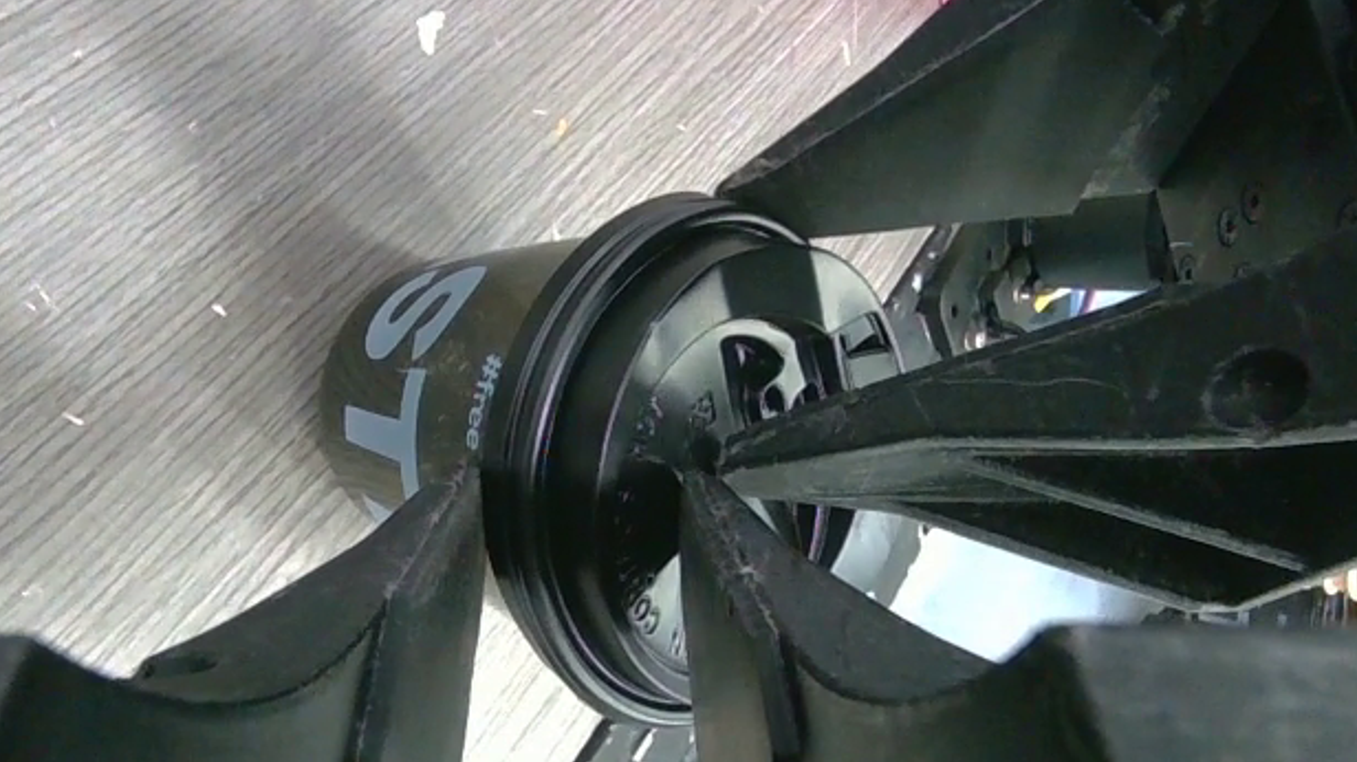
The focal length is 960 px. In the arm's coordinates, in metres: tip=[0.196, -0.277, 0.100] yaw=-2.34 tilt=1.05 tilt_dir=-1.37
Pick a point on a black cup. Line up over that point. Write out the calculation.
Black cup: at (565, 364)
Spot straight below the gripper: (578, 485)
Offset right in the picture ≈ -0.008 m
Offset up in the picture ≈ 0.020 m
Picture right, in the arm's axes = (cos(yaw), sin(yaw)) = (cos(-2.34), sin(-2.34)) = (-0.696, -0.718)
Picture up, in the arm's axes = (-sin(yaw), cos(yaw)) = (0.718, -0.696)
Move = offset right × picture right + offset up × picture up = -0.008 × (-0.696, -0.718) + 0.020 × (0.718, -0.696) = (0.020, -0.008) m
New position = tip + move = (0.196, -0.277) + (0.020, -0.008) = (0.216, -0.285) m
Length of the move = √(0.020² + (-0.008)²) = 0.022 m
Lined up before moving (within 0.02 m)? 0.022 ≥ 0.02, so no
